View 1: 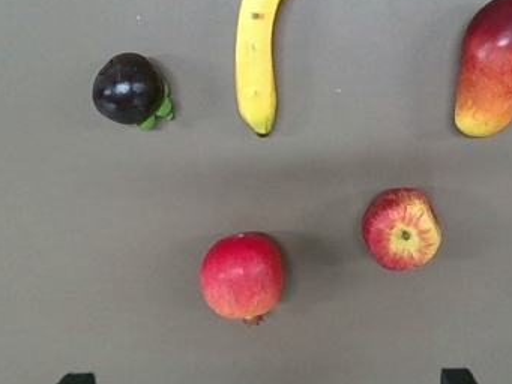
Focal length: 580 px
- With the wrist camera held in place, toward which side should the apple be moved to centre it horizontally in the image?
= left
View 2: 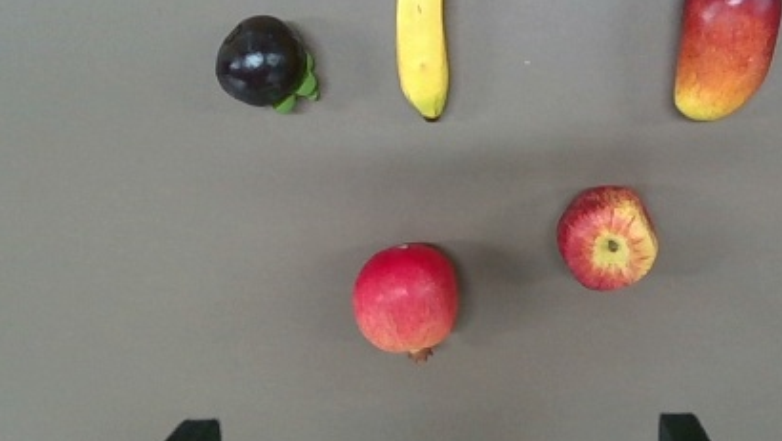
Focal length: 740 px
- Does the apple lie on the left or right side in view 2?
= right
